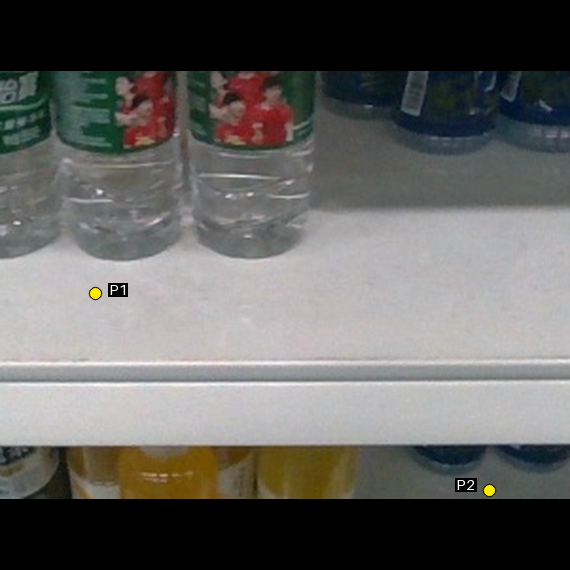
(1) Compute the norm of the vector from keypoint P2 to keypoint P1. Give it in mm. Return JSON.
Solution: {"value_mm": 426}
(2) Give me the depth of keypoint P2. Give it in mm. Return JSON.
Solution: {"value_mm": 658}
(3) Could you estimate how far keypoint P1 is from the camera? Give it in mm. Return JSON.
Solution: {"value_mm": 362}
